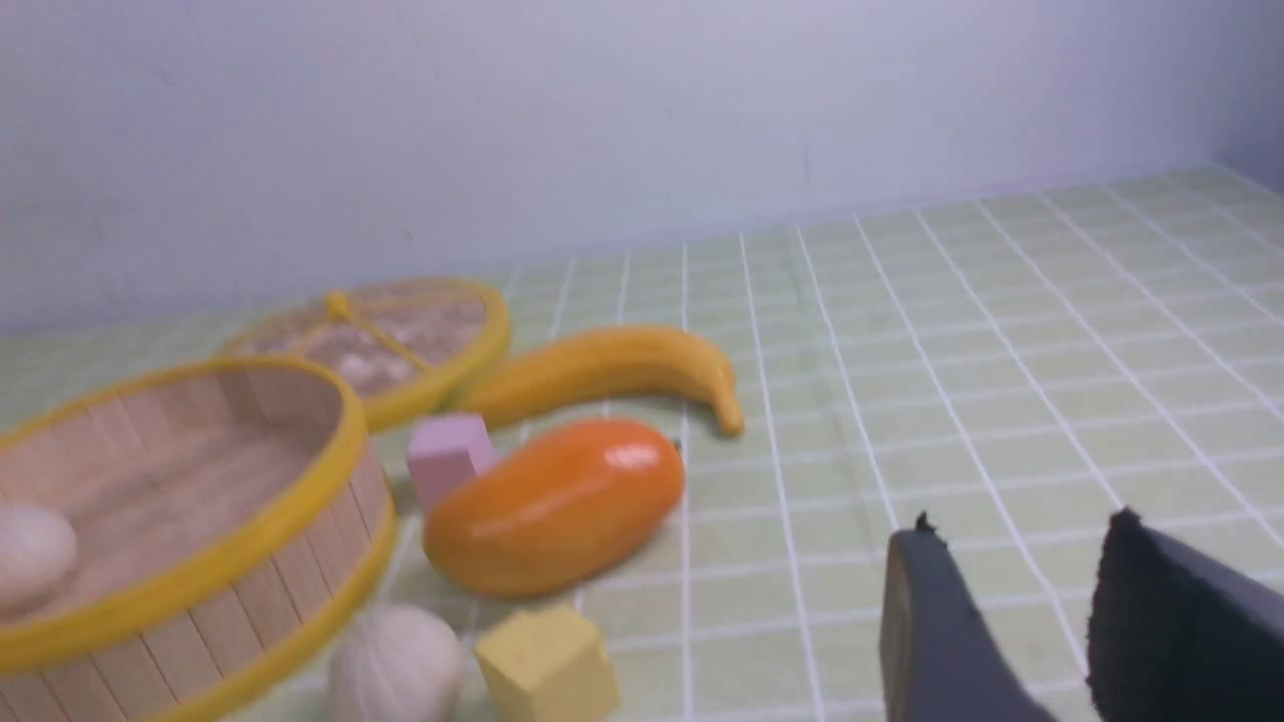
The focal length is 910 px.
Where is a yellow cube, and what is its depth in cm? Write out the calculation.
Location: (542, 653)
Edges: (489, 690), (604, 650)
Size in the image = sqrt((604 - 489)^2 + (690 - 650)^2) = 122 px
Real size: about 4.6 cm
Depth = focal length * real size / size in the image = 910 * 4.6 / 122 = 34.3 cm
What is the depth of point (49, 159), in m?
0.752
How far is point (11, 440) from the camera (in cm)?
48.3
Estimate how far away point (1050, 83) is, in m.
0.697
